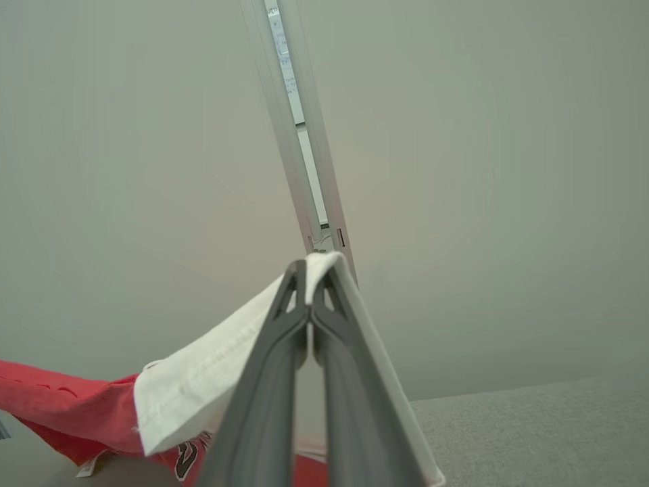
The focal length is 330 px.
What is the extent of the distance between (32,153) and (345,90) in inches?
24.10

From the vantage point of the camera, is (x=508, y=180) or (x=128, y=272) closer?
(x=508, y=180)

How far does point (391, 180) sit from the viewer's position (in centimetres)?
56.8

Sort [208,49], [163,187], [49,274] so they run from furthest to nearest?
1. [49,274]
2. [163,187]
3. [208,49]

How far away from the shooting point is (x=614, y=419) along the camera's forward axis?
1.037 feet

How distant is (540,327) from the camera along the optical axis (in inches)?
23.38

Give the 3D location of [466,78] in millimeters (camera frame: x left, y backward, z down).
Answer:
(-211, -507, -245)

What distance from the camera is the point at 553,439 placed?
30.7 cm

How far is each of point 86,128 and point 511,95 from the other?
72.0cm

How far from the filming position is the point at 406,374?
0.665 metres

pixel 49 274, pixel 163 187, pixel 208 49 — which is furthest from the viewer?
pixel 49 274

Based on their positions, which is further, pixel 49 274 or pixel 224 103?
pixel 49 274

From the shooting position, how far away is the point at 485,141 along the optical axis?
528 mm

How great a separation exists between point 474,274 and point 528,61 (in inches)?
13.03

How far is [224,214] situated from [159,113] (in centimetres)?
20.9

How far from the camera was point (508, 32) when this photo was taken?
48.0 centimetres

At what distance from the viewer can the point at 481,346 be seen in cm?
62.4

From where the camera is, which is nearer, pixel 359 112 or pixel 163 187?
pixel 359 112

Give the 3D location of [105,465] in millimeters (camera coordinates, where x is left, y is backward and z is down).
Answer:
(256, -364, 261)

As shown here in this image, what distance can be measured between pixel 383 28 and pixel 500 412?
52.9 centimetres

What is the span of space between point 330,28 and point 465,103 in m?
0.238

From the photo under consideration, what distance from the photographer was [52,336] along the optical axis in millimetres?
704

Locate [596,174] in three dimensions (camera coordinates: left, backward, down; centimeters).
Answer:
(-40.0, -51.0, -10.2)
